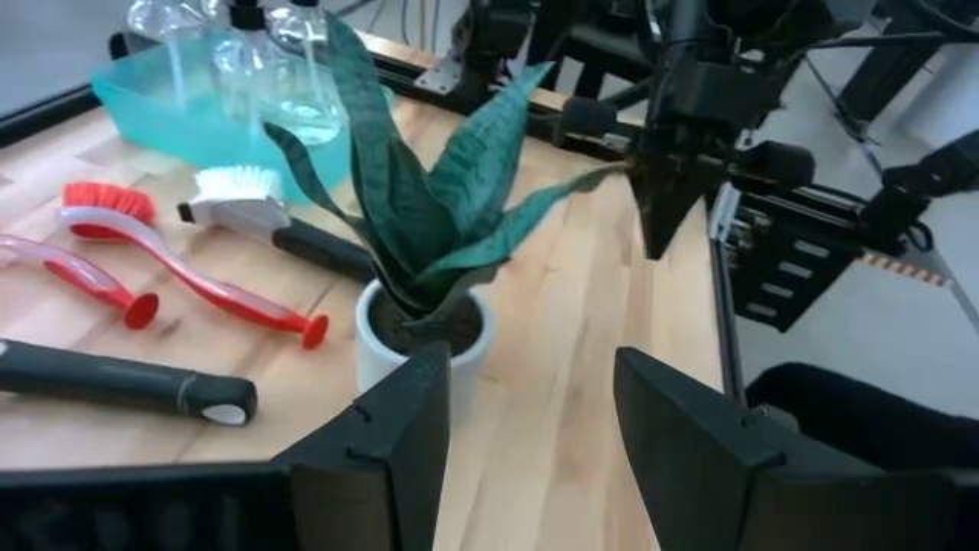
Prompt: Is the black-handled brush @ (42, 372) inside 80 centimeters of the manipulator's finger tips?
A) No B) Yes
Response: B

